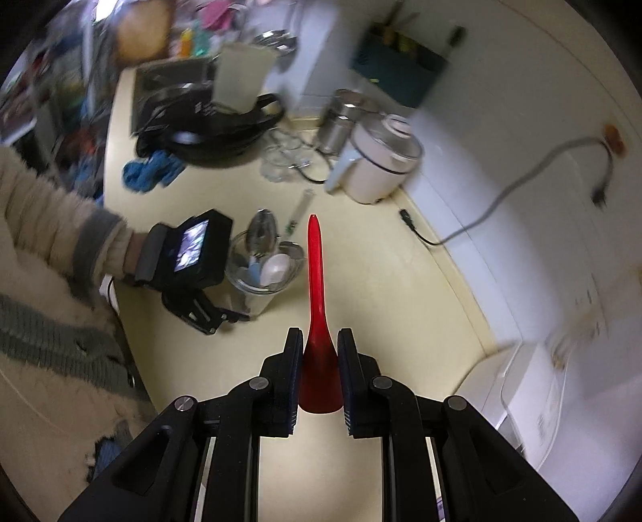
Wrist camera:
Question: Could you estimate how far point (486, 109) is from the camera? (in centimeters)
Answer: I'd say 36.2 centimeters.

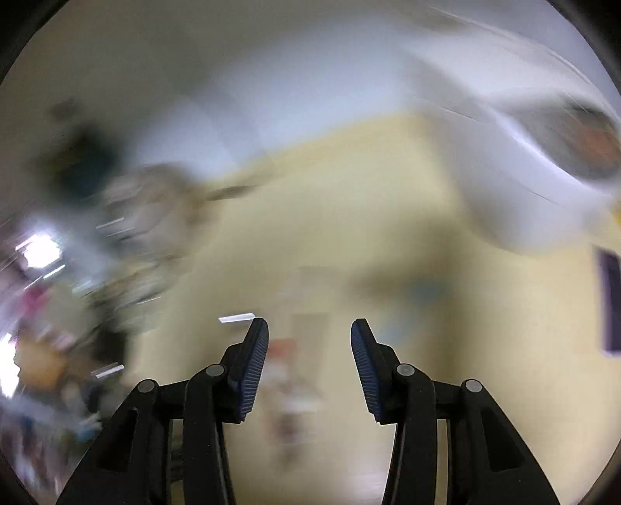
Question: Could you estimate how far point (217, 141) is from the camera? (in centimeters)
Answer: I'd say 44.4 centimeters.

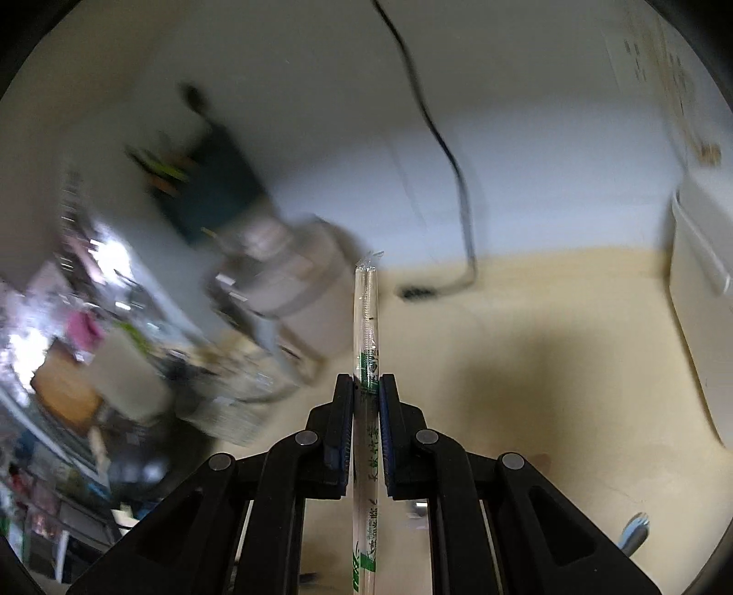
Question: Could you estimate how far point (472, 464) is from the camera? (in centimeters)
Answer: I'd say 6.6 centimeters.

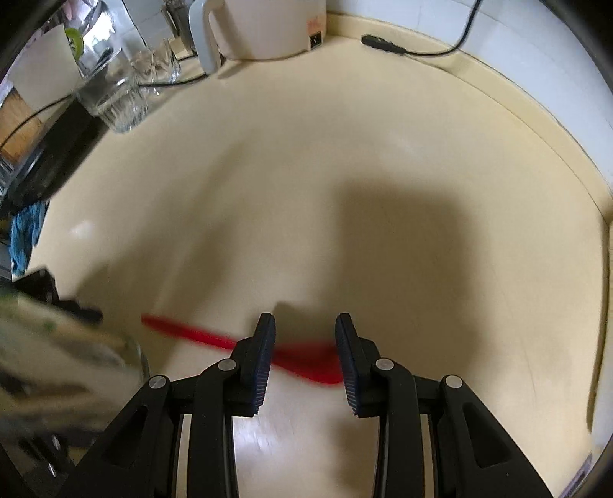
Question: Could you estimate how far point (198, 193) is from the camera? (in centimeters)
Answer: I'd say 15.9 centimeters.

